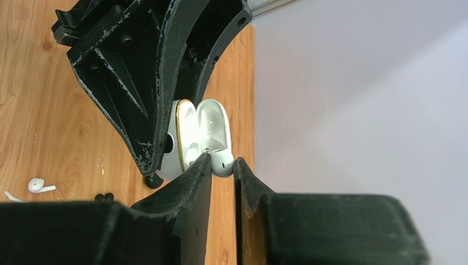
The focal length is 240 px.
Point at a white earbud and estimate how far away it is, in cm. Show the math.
Position in the image: (221, 155)
Edge pixels: (222, 149), (222, 176)
Span in the image = 176 - 149 = 27 px
Physical span ≈ 1.7 cm
Depth = focal length · physical span / span in the image = 240 · 1.7 / 27 = 15.1 cm
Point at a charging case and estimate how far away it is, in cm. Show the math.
Position in the image: (198, 132)
Edge pixels: (167, 134), (230, 149)
Span in the image = √((230 - 167)² + (149 - 134)²) = 65 px
Physical span ≈ 4.2 cm
Depth = focal length · physical span / span in the image = 240 · 4.2 / 65 = 15.5 cm
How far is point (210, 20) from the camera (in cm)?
15.5
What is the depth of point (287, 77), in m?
0.759
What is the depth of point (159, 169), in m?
0.152
